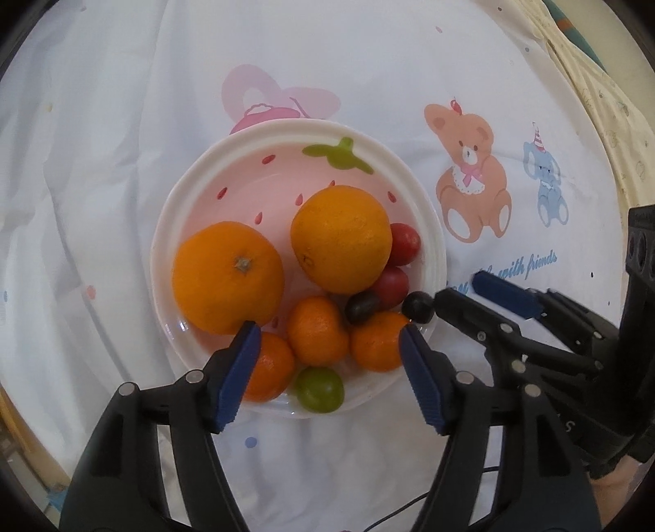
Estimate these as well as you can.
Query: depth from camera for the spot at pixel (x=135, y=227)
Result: About 12.6 centimetres.
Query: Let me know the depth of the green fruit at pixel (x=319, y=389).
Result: About 13.9 centimetres.
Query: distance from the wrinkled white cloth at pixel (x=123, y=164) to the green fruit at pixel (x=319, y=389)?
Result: About 19.8 centimetres.
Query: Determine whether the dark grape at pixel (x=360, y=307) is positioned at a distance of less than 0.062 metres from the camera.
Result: Nope.
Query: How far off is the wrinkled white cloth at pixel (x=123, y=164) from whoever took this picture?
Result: About 11.9 centimetres.
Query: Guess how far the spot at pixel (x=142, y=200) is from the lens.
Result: About 12.7 centimetres.
